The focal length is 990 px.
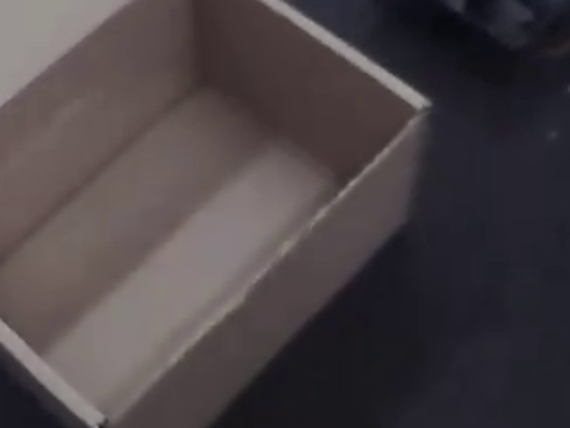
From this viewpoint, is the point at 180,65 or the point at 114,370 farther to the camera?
the point at 180,65

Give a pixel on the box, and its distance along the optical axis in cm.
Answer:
(157, 268), 43.3 cm

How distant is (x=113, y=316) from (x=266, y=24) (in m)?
0.141

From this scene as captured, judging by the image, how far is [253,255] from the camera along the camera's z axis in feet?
1.431

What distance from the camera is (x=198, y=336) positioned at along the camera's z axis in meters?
0.320

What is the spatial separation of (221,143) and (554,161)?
0.527ft

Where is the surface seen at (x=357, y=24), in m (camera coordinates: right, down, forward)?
(0.037, -0.099, 0.506)

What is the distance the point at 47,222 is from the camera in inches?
17.48

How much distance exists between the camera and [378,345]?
416 millimetres

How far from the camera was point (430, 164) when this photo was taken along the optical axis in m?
0.462

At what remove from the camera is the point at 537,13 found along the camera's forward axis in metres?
0.496

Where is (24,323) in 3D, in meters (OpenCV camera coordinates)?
(-0.116, 0.048, 0.419)

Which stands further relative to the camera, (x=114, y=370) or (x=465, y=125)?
(x=465, y=125)

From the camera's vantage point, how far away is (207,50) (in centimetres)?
45.8

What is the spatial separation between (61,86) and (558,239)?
233 mm

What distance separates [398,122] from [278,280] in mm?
85

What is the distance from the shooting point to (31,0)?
385 millimetres

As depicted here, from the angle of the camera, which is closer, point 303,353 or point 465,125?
point 303,353
